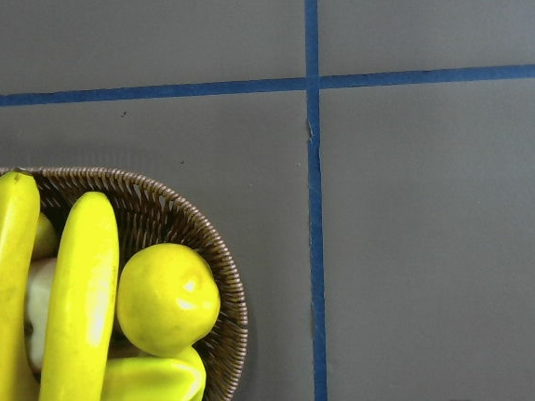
Q: Edge to edge, how wide is the round yellow fruit at pixel column 167, row 298?
A: 70 mm.
